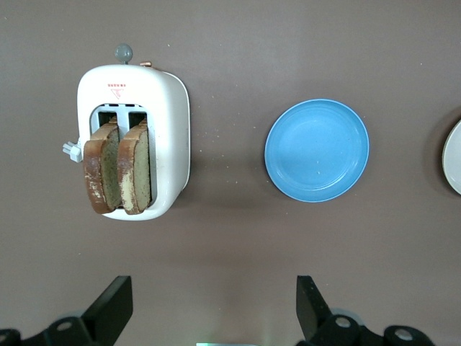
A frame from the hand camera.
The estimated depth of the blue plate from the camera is 54.6 cm.
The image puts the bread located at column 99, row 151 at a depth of 32.6 cm.
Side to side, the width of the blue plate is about 19.8 cm.
